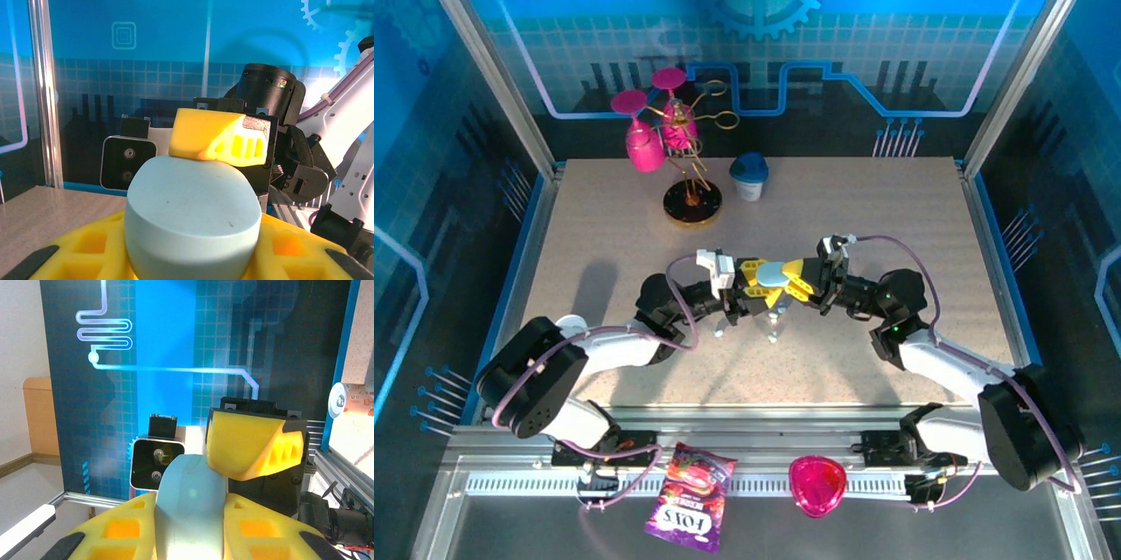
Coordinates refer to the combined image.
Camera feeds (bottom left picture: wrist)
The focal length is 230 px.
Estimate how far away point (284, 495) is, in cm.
15.9
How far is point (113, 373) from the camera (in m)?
0.783
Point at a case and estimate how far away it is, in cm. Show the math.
Pixel: (190, 495)
Opposite edges: (155, 505), (223, 509)
Apparent size = sqrt((223 - 155)^2 + (509 - 505)^2) = 68 px
Actual size: about 2.4 cm
Distance from the camera = focal length * actual size / apparent size = 230 * 2.4 / 68 = 8.1 cm
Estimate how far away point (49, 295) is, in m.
0.761
